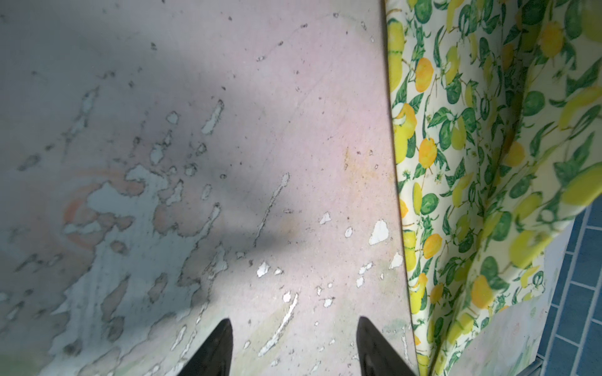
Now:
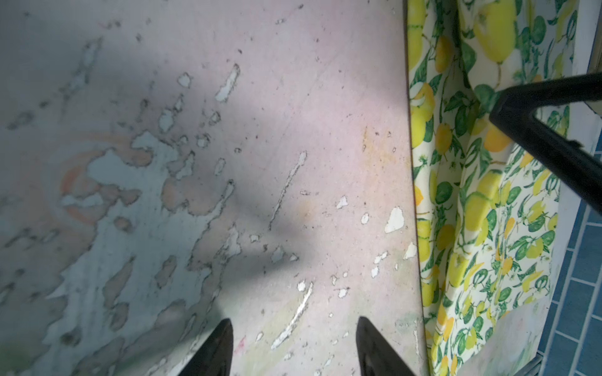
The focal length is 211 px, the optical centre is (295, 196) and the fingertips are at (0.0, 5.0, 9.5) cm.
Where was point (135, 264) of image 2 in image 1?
[130, 281]
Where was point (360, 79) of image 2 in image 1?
[340, 104]
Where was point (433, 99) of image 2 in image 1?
[414, 117]
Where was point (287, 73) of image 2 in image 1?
[268, 104]
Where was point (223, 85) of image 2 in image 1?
[208, 119]
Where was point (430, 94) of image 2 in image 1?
[411, 113]
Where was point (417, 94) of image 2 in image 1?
[399, 114]
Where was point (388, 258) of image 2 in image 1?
[374, 268]
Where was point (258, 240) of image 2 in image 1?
[244, 256]
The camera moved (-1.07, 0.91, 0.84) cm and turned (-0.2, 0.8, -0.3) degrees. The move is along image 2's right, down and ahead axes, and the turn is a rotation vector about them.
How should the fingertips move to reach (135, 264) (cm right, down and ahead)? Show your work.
Same point in image 1: (130, 281)
Lens distortion: small, but non-square pixels can throw off triangulation
Estimated depth ≈ 7.9 cm
Right of the camera = (x - centre x) · depth / focal length = (135 - 295) · 7.9 / 211 = -6.0 cm
Down from the camera = (y - centre y) · depth / focal length = (264 - 196) · 7.9 / 211 = 2.5 cm
Offset = (right, down, depth) - fingertips = (-6.0, 2.5, 7.9) - (0.0, 5.0, 9.5) = (-6.0, -2.5, -1.6) cm
Would closing now pinch that exact spot? no
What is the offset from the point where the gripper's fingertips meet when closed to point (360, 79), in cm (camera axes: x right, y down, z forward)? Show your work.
Same point in image 1: (340, 104)
Lens distortion: small
With the camera's turn undone = (340, 104) rotated by (0.2, -0.8, 0.3) degrees = (337, 104)
Disparity in y = 104 - 79 = 25 px
Pixels from centre = 104 - 196 = -92 px
Depth = (focal length · move down - pixels from centre · move ahead) / disparity = (211 · 0.91 - (-92) · 0.84) / 25 = (192.01 - (-77.28)) / 25 = 269.29 / 25 = 10.8 cm
Right of the camera ≈ 3.3 cm
Down from the camera ≈ -5.6 cm
Offset = (right, down, depth) - fingertips = (3.3, -5.6, 10.8) - (0.0, 5.0, 9.5) = (3.3, -10.6, 1.3) cm
Would closing now pinch that exact spot? no
